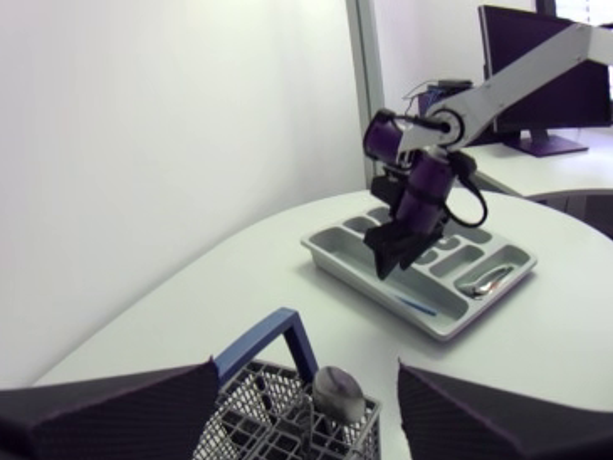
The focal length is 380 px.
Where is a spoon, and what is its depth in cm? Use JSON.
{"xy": [338, 392], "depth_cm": 24.4}
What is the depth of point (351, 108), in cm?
131.9
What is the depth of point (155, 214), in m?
0.752
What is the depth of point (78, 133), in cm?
55.6
